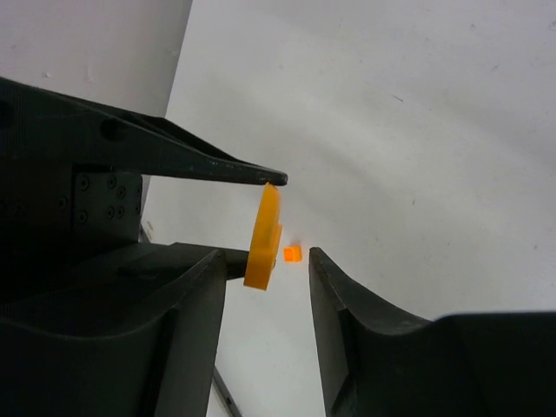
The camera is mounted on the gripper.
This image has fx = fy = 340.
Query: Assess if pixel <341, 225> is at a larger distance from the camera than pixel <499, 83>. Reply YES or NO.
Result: YES
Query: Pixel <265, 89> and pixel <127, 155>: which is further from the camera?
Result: pixel <265, 89>
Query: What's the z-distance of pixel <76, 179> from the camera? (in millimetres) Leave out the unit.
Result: 139
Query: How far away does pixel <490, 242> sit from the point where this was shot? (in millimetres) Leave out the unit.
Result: 221
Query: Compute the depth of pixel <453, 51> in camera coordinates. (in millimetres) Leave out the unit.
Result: 233
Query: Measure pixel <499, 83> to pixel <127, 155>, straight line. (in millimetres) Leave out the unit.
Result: 221
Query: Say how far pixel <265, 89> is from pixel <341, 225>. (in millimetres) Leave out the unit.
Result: 182
